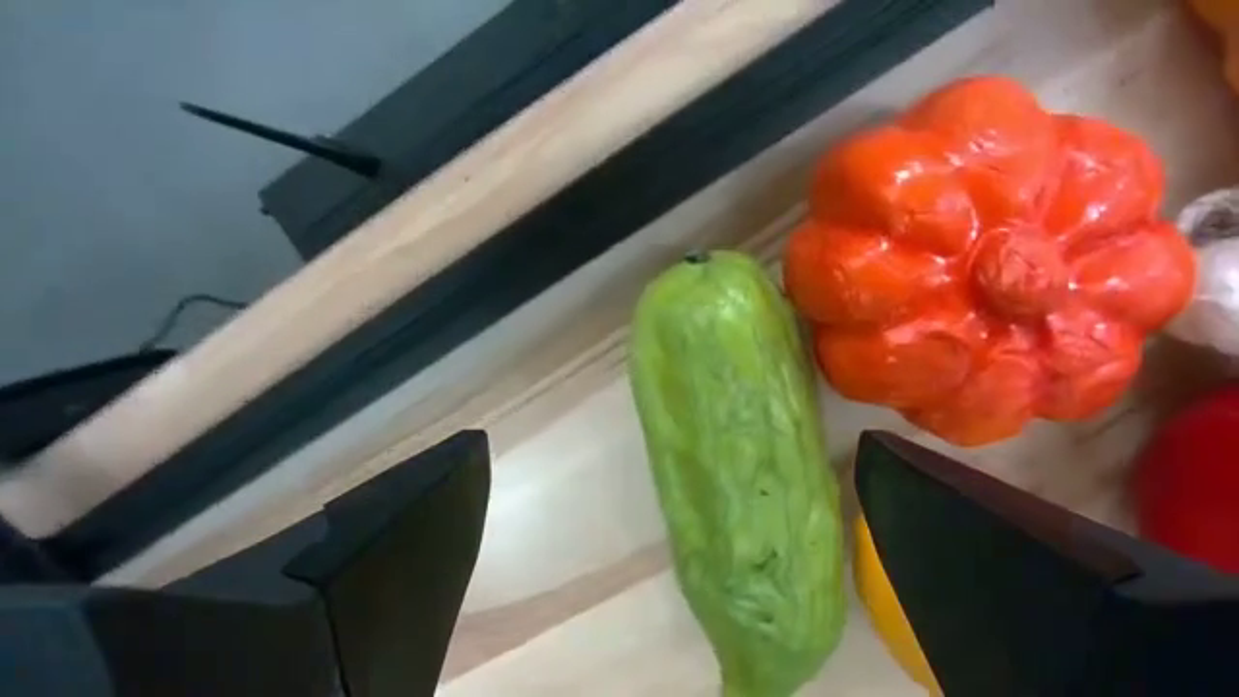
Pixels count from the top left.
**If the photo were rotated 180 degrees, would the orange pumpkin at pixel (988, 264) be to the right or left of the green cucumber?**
left

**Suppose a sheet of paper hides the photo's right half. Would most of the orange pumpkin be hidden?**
yes

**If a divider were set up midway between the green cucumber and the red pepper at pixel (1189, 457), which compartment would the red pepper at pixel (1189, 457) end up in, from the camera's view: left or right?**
right

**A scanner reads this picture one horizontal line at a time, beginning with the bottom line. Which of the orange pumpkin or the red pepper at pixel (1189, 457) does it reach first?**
the red pepper

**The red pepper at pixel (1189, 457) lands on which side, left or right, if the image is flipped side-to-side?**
left

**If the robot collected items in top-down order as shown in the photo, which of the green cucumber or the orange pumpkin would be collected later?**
the green cucumber

